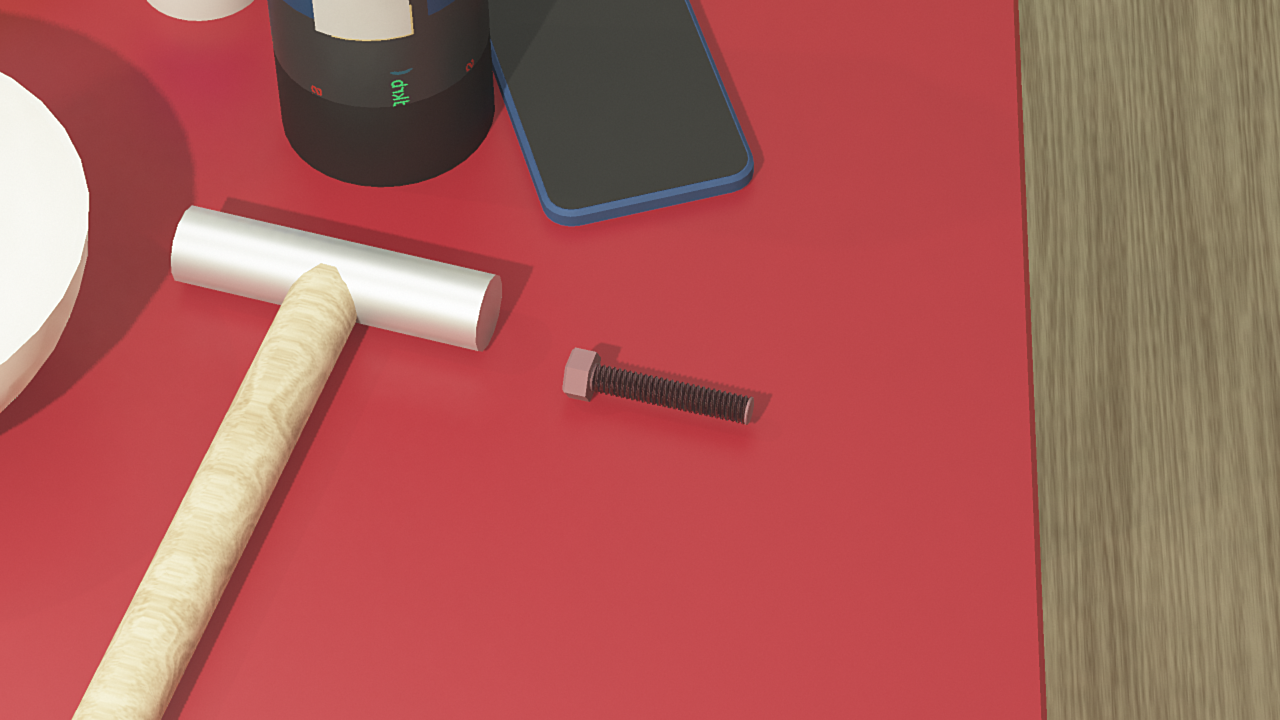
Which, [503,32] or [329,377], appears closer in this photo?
[329,377]

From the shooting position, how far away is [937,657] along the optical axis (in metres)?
1.392

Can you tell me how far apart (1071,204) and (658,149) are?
1285 millimetres

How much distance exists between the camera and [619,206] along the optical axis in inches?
59.63

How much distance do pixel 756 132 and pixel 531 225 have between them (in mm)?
90

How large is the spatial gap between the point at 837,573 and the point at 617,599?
2.83 inches

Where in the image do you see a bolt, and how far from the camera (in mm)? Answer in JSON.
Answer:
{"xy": [650, 389], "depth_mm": 1455}

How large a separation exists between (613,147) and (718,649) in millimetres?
218

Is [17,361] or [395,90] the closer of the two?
[17,361]

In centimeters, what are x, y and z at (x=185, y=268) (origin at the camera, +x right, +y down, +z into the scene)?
(-15.5, -3.1, 148.8)

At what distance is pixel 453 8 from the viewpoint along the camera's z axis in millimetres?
1483

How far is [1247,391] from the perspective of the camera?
2.680 meters

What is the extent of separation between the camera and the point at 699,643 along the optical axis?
1.397 metres

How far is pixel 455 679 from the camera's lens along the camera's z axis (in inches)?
54.73

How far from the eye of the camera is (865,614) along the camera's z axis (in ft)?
4.605

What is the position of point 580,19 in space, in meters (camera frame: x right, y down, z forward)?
(-0.021, -0.122, 1.573)

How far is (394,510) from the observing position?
1436 mm
